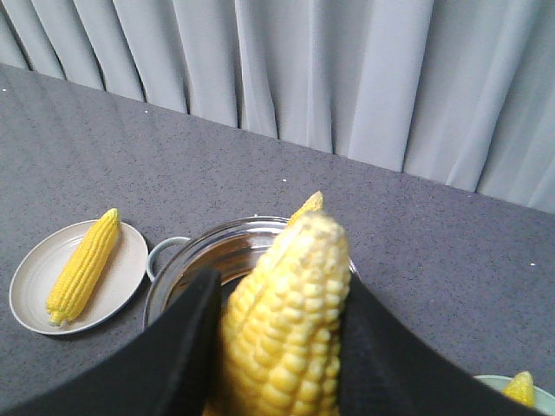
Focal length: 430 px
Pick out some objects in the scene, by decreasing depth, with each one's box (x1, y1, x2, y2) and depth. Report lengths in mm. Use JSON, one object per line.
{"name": "white plate", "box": [10, 220, 147, 335], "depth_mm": 646}
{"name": "grey curtain", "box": [0, 0, 555, 212], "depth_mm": 625}
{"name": "metal pot", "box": [143, 217, 288, 329], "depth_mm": 519}

